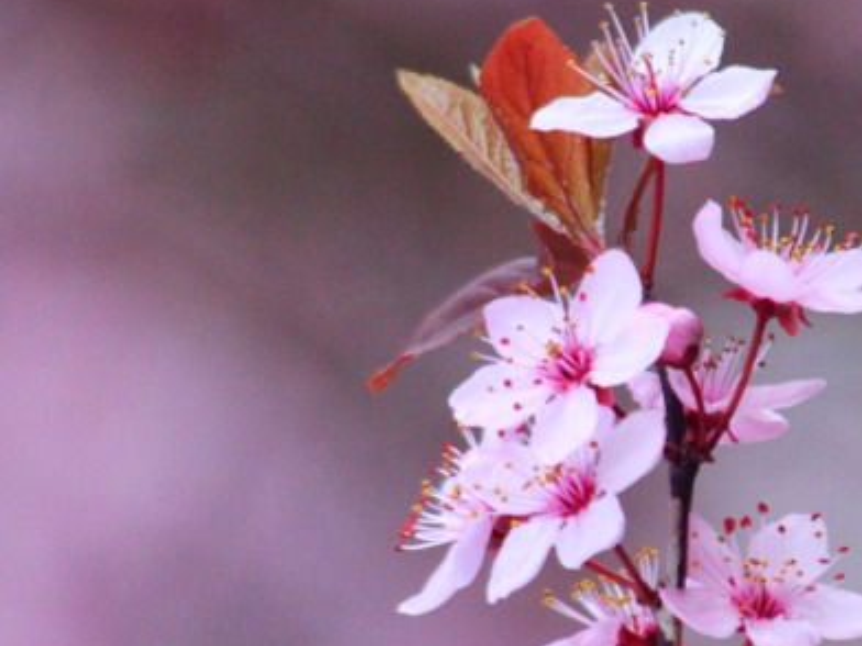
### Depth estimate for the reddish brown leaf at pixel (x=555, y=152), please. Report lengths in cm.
26.3 cm

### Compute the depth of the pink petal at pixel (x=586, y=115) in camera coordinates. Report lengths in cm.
25.2 cm

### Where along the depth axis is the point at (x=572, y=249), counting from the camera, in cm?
26.4 cm

